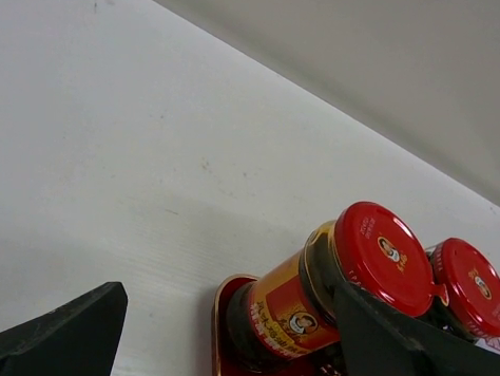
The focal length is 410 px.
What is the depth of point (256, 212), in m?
0.379
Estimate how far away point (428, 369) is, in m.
0.075
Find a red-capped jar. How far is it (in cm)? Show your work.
Position in the image: (281, 319)
Edge pixels: (232, 342), (419, 242)
Apparent size = sqrt((419 - 232)**2 + (342 - 242)**2) = 212 px
Real size ~ 13.1 cm
Depth = focal length * real size / apparent size = 410 * 13.1 / 212 = 25.3 cm
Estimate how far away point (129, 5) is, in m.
0.423
